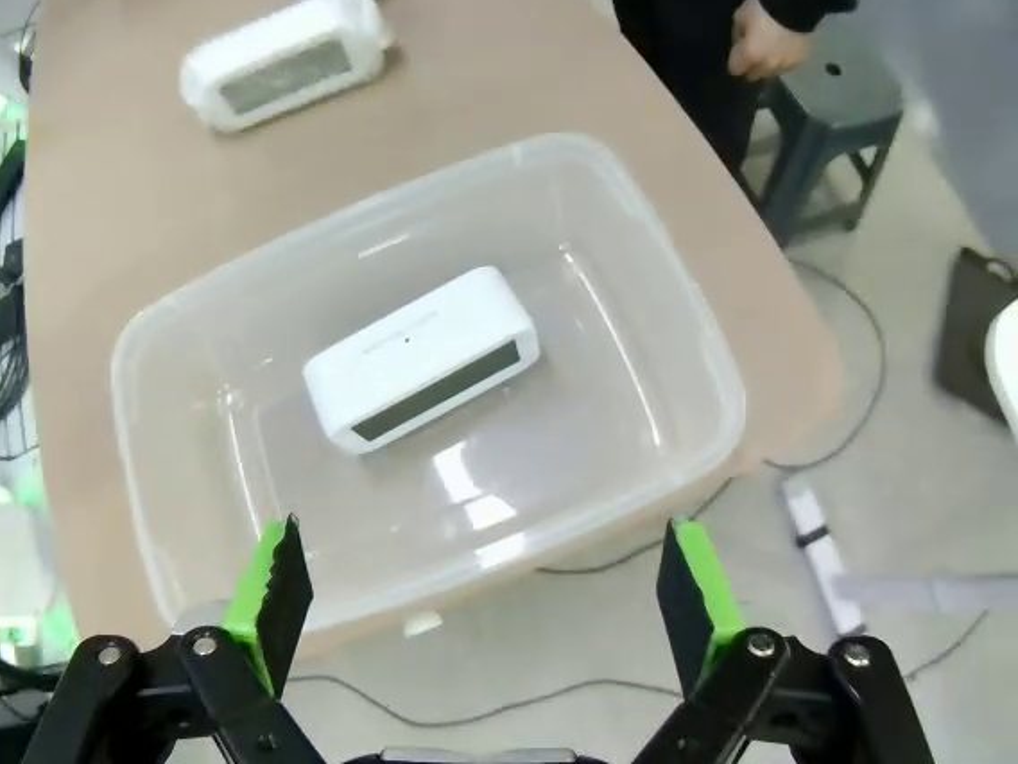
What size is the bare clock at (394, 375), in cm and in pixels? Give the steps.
Actual span: about 13.1 cm
Opposite edges: (318, 417), (521, 307)
Span in the image = sqrt((521 - 318)^2 + (417 - 307)^2) = 231 px
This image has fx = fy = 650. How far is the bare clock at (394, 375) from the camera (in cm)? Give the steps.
Depth = focal length * actual span / span in the image = 650 * 13.1 / 231 = 36.9 cm
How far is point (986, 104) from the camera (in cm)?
136.1
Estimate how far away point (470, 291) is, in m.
0.372
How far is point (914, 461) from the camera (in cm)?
113.1
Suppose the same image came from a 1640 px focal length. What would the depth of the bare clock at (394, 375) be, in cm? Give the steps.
Depth = focal length * actual span / span in the image = 1640 * 13.1 / 231 = 93.0 cm
